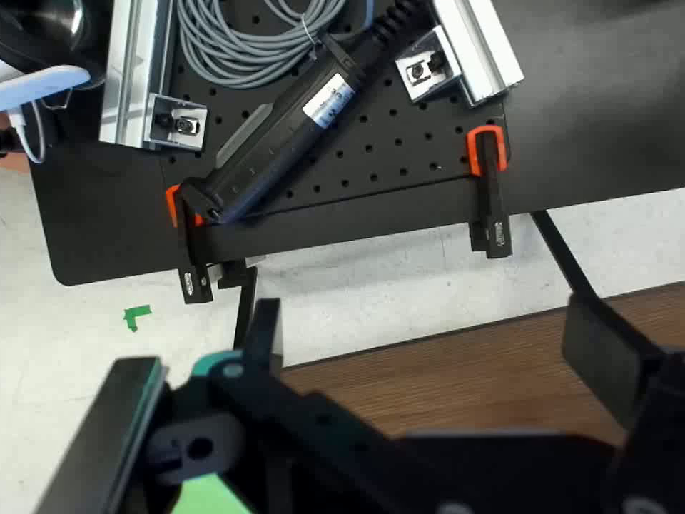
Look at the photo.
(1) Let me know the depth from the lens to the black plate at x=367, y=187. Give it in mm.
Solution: 471 mm.
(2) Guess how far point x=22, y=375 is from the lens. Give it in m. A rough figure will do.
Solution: 1.53 m.
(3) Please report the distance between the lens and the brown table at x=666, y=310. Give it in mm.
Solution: 487 mm.
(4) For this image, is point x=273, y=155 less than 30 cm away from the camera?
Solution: No.
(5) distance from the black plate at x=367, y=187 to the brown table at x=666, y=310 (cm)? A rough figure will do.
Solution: 30 cm.
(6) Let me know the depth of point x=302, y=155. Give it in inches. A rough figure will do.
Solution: 18 in.
